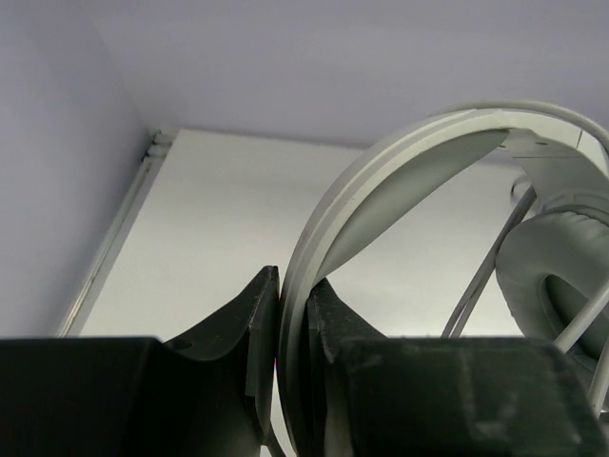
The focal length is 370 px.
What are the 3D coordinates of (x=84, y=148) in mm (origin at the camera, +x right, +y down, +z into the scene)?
(-329, -126, 544)

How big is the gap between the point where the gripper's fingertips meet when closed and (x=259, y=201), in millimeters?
449

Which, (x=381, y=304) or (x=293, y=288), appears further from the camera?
(x=381, y=304)

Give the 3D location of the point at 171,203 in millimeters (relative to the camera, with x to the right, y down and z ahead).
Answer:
(-216, -49, 591)

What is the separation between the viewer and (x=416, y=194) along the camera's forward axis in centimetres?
12.7

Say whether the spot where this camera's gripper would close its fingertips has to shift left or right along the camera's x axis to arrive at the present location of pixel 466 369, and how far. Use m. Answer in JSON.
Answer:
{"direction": "right", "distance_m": 0.019}

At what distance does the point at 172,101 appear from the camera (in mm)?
624

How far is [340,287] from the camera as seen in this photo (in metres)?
0.511

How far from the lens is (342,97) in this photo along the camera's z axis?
0.562 m

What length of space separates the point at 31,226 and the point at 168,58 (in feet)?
0.995

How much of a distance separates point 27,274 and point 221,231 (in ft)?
0.833

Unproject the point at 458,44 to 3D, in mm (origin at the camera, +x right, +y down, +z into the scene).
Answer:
(190, -239, 464)

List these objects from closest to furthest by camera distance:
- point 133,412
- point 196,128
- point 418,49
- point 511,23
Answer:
point 133,412 → point 511,23 → point 418,49 → point 196,128

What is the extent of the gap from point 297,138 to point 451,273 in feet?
1.112

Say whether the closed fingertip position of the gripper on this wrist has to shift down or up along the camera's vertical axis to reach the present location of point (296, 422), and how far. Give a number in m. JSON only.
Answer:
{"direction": "down", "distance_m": 0.043}

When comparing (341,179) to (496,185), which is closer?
(341,179)

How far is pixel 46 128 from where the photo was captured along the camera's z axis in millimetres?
477

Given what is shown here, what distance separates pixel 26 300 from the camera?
0.479 metres

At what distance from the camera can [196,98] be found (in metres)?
0.611

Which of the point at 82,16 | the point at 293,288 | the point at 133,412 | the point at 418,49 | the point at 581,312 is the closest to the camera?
the point at 133,412

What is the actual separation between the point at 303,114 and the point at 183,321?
36.4 cm

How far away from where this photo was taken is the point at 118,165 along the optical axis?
2.048ft

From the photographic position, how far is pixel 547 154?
148 mm

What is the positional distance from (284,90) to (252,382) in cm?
55.3

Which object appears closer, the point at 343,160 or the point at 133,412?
the point at 133,412

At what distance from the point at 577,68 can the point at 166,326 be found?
621mm

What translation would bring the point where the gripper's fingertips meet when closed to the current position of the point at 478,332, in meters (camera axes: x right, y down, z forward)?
(0.224, 0.110, 0.323)
